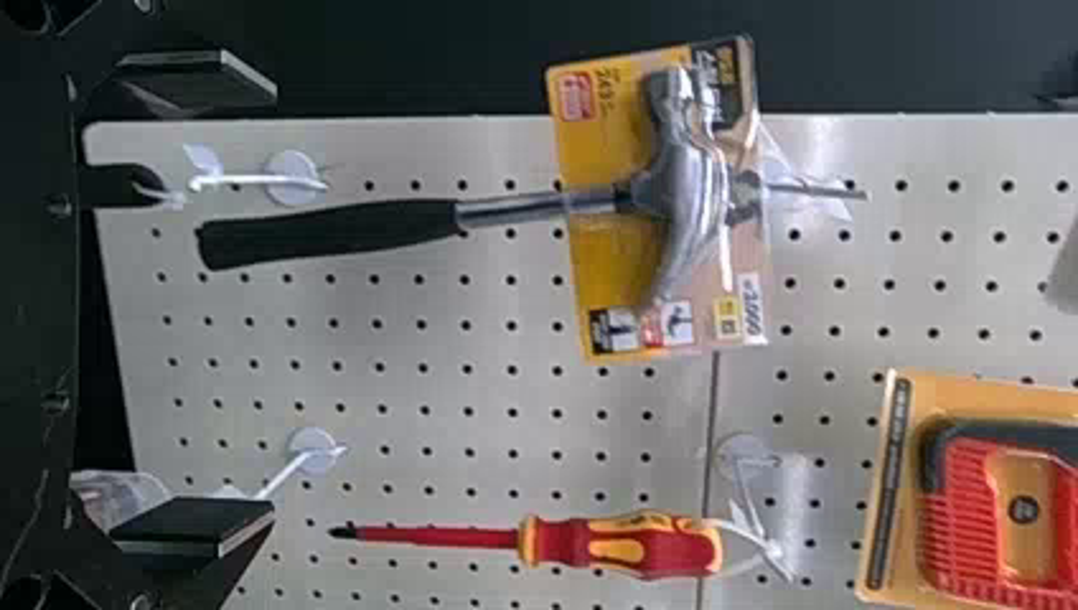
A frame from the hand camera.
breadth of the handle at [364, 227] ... 2.2cm
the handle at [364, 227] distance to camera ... 26.2cm
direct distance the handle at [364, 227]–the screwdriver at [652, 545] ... 20.7cm
